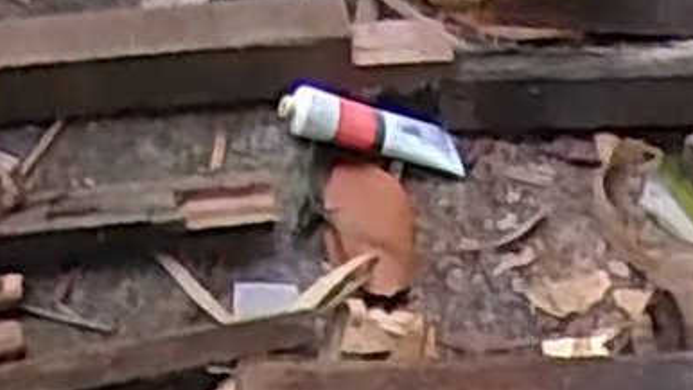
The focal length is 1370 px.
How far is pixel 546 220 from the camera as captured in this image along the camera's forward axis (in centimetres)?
94.8

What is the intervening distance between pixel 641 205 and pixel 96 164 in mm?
379

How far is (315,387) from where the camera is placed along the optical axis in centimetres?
73.6

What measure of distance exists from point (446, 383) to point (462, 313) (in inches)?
5.83

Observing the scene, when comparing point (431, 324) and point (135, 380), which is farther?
point (431, 324)

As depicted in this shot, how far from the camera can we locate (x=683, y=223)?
37.71 inches

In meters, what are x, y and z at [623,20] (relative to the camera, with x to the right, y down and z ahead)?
(0.204, -0.128, 0.998)

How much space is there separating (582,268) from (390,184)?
14.3 centimetres

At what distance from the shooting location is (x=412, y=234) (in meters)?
0.91

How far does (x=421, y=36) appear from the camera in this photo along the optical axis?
0.97 m

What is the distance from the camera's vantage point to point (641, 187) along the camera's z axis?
974 mm

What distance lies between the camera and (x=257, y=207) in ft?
2.75

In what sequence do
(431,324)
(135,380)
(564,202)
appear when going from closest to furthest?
1. (135,380)
2. (431,324)
3. (564,202)

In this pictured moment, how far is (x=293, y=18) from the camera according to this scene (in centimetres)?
93.6

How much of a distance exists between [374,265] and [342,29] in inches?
6.68

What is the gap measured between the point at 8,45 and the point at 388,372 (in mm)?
354

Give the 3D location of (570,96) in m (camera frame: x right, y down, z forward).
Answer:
(0.162, -0.072, 0.984)

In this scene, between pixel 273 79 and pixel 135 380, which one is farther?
pixel 273 79

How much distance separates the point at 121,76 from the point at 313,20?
13.3 cm

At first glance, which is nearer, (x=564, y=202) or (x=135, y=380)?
(x=135, y=380)

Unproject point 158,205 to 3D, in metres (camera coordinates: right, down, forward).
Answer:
(-0.111, 0.007, 0.828)

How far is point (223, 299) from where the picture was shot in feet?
2.80

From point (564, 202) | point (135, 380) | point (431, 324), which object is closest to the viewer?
point (135, 380)
